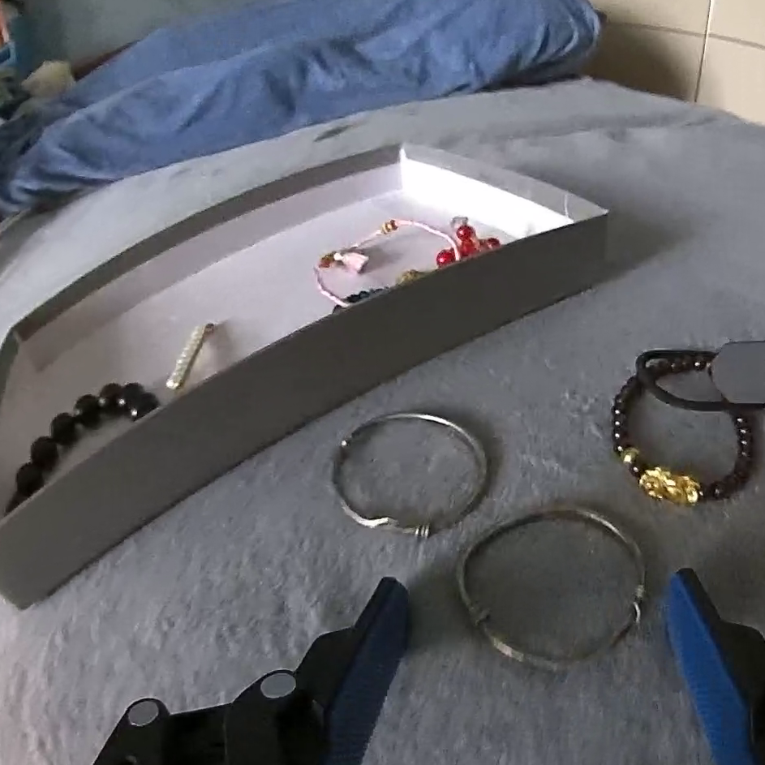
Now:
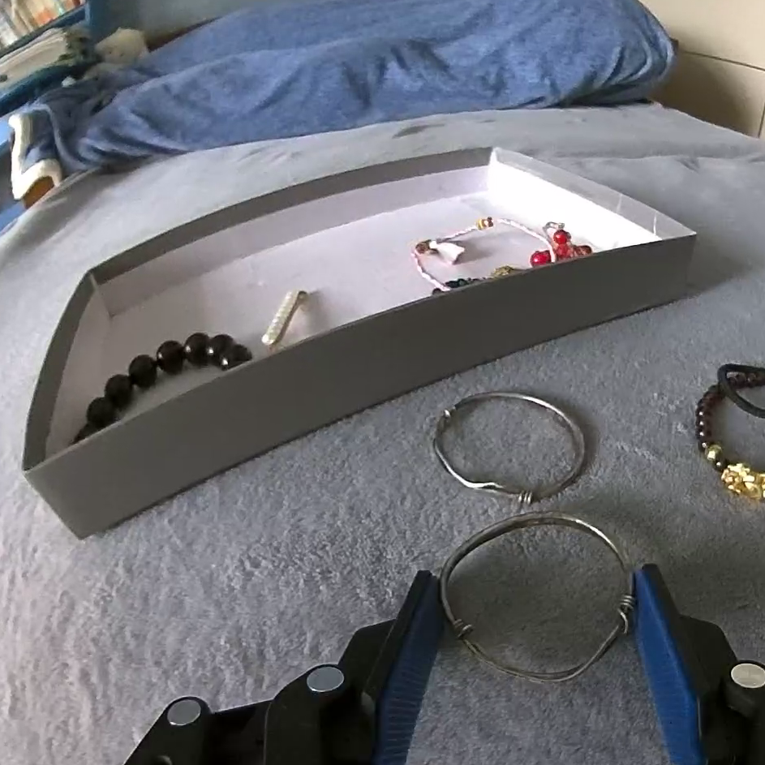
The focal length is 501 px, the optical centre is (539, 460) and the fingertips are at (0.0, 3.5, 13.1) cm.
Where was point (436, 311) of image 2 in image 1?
[338, 329]
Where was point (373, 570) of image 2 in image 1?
[276, 621]
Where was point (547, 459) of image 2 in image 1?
[447, 484]
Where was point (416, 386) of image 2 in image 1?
[318, 414]
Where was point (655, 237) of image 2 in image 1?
[566, 220]
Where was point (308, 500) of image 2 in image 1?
[215, 550]
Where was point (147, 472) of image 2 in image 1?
[74, 534]
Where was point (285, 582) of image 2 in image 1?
[197, 640]
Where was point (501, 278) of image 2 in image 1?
[404, 285]
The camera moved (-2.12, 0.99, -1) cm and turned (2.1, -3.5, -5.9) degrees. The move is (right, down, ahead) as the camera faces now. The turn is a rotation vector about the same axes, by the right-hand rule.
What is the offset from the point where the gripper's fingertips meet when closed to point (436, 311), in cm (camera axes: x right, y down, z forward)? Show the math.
Match in image 1: (338, 329)
Lens distortion: too large to triangulate
Depth ~ 15.5 cm
Right of the camera ~ -3.4 cm
Down from the camera ~ -4.8 cm
Offset = (right, down, depth) - fingertips = (-3.4, -4.8, 15.5) - (0.0, 3.5, 13.1) = (-3.4, -8.3, 2.4) cm
Between the fingers? no
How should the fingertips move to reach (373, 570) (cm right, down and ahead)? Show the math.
Match in image 1: (276, 621)
Lens distortion: too large to triangulate
Depth ~ 12.4 cm
Right of the camera ~ -4.4 cm
Down from the camera ~ 2.9 cm
Offset = (right, down, depth) - fingertips = (-4.4, 2.9, 12.4) - (0.0, 3.5, 13.1) = (-4.4, -0.6, -0.7) cm
Between the fingers? maybe
